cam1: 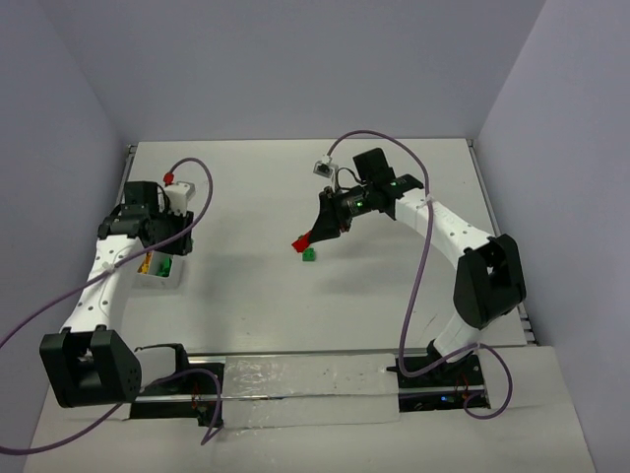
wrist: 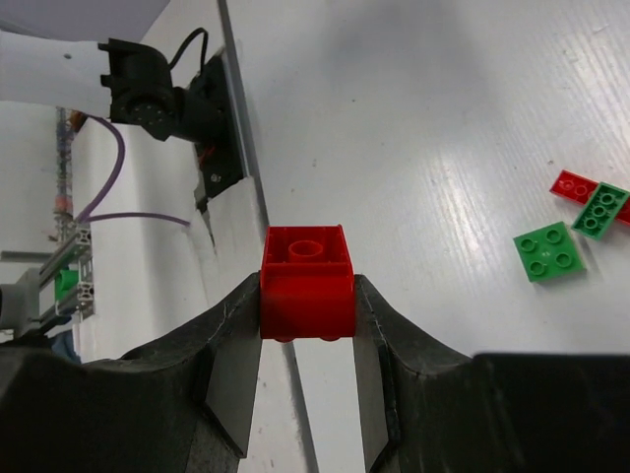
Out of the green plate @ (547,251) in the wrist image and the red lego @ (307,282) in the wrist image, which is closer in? The nearer one is the red lego.
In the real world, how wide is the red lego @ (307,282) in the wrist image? I'd estimate 3.2 centimetres.
